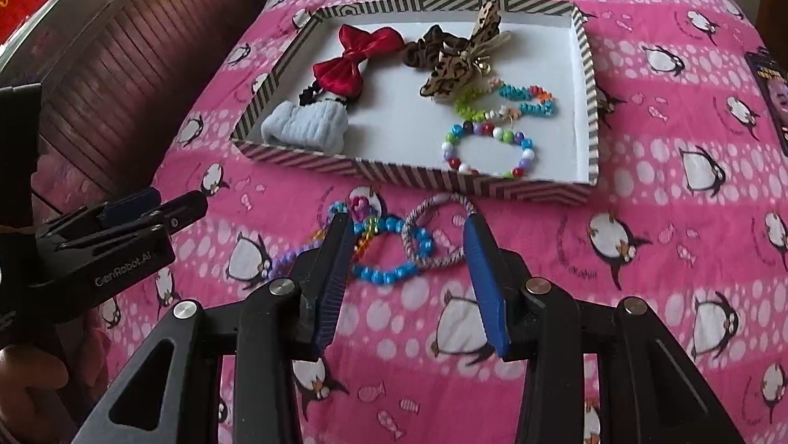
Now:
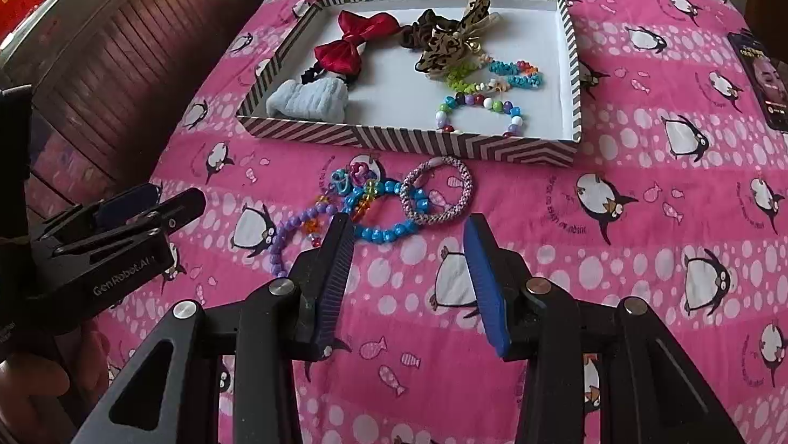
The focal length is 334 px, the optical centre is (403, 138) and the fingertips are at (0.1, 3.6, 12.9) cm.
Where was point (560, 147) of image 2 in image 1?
[574, 188]
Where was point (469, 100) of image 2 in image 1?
[477, 129]
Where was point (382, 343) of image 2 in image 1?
[380, 387]
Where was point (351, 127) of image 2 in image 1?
[350, 159]
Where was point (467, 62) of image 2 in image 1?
[476, 86]
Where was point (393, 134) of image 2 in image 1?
[395, 168]
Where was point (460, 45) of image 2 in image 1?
[468, 67]
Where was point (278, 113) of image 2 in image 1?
[273, 139]
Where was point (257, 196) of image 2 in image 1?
[252, 225]
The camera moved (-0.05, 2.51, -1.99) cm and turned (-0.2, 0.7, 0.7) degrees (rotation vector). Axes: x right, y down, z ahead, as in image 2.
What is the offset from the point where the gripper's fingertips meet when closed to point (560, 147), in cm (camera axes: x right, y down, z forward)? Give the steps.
In image 1: (574, 188)
Lens distortion: too large to triangulate
Depth: about 22.1 cm
Right of the camera: about 11.3 cm
Down from the camera: about 0.6 cm
Offset = (right, down, depth) - fingertips = (11.3, 0.6, 22.1) - (0.1, 3.6, 12.9) = (11.2, -3.0, 9.2) cm
Would the fingertips close on that exact spot? no
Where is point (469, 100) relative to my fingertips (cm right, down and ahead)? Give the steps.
In image 1: (477, 129)
Lens distortion: small
Without the rotation = (477, 129) rotated by (0.2, -0.7, -0.7) degrees = (473, 127)
Disparity in y = 127 - 100 = 27 px
Pixels from centre = 127 - 138 = -11 px
Depth = (focal length * move down - pixels from centre * move ahead) / disparity = (334 * 2.51 - (-11) * (-1.99)) / 27 = (838.34 - 21.89) / 27 = 816.45 / 27 = 30.2 cm
Right of the camera = (x - centre x) * depth / focal length = (469 - 403) * 30.2 / 334 = 6.0 cm
Down from the camera = (y - centre y) * depth / focal length = (100 - 138) * 30.2 / 334 = -3.4 cm
Offset = (right, down, depth) - fingertips = (6.0, -3.4, 30.2) - (0.1, 3.6, 12.9) = (5.9, -7.0, 17.3) cm
Would the fingertips close on that exact spot? no
